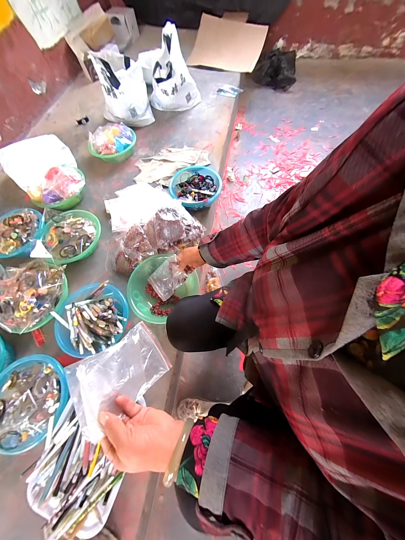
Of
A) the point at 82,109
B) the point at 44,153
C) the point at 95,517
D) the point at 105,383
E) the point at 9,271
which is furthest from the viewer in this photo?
the point at 82,109

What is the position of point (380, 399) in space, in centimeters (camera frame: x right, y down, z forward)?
(12.0, 8.7, 12.3)

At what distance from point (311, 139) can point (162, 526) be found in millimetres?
2078

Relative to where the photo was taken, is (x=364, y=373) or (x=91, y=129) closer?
(x=364, y=373)

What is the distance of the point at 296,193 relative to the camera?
0.243 meters

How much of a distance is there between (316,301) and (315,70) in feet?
8.086

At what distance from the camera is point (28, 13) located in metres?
1.093

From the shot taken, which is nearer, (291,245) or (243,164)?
(291,245)

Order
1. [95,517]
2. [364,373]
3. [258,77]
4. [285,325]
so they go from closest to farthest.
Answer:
[364,373] → [285,325] → [95,517] → [258,77]

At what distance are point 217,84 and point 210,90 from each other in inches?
3.81

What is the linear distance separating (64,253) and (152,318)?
16.89 inches

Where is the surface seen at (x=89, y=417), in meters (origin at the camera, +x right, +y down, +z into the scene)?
(-0.169, 0.221, 0.274)

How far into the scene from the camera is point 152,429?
263mm

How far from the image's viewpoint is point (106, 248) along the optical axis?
77.2 cm

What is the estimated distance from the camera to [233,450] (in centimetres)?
23.9

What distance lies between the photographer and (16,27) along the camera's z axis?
1.041m

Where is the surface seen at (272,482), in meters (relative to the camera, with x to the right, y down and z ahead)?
(0.083, 0.251, 0.216)

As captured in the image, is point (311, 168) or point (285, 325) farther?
point (311, 168)

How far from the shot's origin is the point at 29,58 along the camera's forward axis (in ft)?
3.652

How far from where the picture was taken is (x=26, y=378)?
52.5 cm

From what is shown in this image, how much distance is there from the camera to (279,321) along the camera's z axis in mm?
226

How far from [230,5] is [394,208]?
266.3 cm

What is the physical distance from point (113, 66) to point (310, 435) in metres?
1.628
